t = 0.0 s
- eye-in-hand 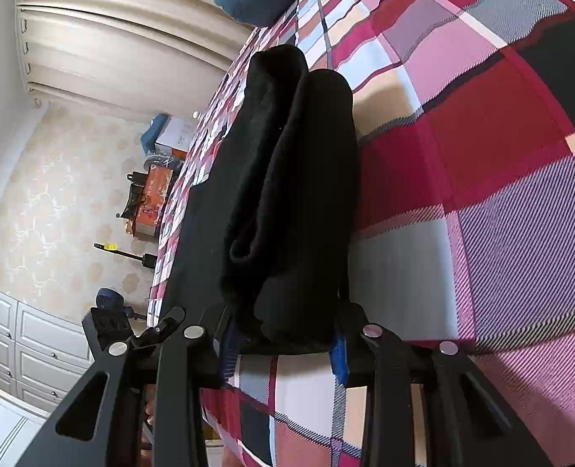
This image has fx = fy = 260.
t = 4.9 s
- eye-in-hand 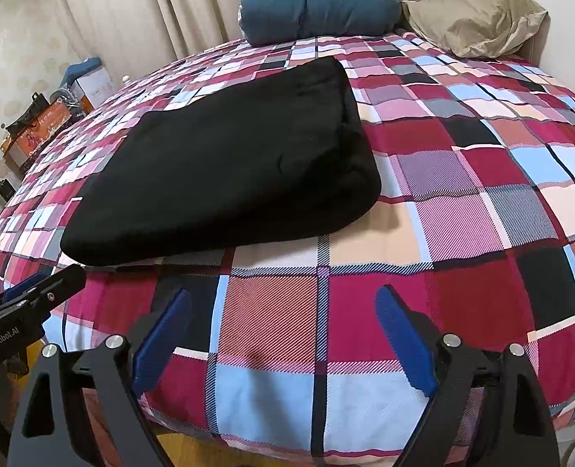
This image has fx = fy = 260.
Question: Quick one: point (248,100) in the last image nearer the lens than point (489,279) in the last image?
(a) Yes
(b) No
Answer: (b)

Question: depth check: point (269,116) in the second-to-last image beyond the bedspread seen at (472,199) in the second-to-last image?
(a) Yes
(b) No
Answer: (a)

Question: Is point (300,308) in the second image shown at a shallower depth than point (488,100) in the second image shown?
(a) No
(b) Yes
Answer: (b)

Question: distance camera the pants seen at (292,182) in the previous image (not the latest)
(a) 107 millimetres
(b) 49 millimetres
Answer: (a)

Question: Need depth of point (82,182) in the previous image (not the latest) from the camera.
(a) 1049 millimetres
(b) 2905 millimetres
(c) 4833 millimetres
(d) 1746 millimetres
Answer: (d)

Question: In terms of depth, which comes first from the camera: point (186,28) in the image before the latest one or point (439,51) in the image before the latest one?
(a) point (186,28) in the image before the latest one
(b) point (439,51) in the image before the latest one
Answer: (b)

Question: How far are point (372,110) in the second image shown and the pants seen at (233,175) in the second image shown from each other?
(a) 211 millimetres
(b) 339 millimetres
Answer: (a)

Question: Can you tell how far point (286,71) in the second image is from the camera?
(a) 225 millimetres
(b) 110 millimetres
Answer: (a)

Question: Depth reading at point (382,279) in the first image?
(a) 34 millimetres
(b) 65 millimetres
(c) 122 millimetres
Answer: (c)

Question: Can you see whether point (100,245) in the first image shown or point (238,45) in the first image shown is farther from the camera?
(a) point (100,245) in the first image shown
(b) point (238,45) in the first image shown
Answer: (a)

